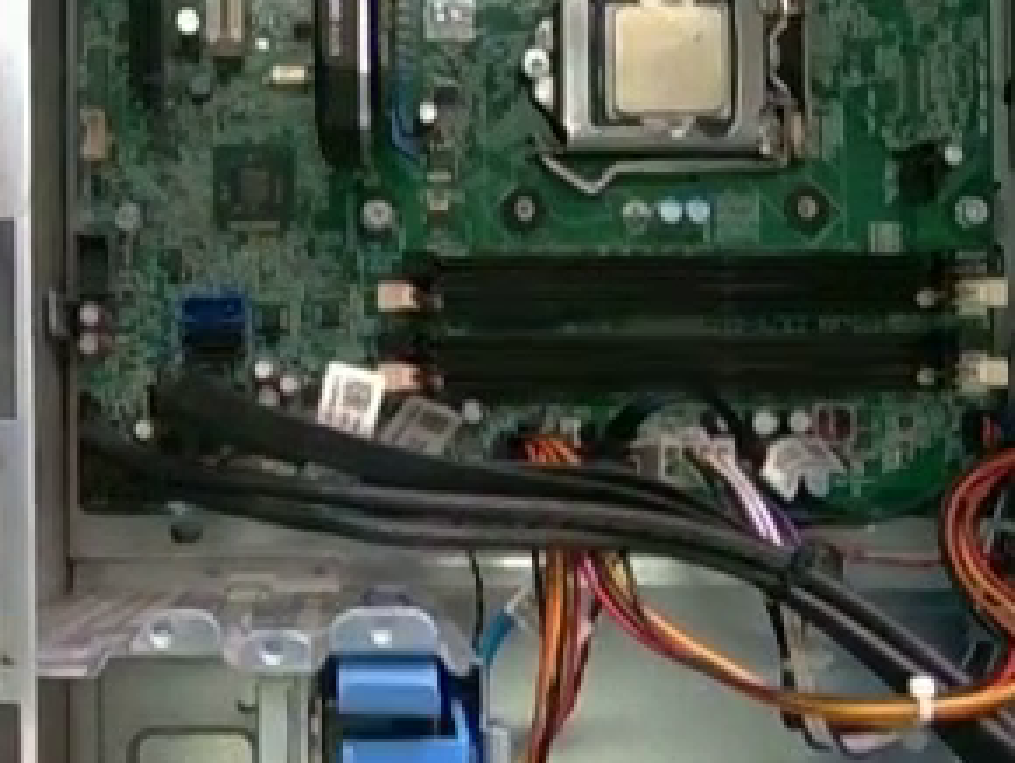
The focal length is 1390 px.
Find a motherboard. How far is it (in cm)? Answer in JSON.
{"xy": [537, 78], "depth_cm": 36.4}
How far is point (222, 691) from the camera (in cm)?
38.0
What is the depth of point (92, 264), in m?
0.36
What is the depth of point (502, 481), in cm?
29.8
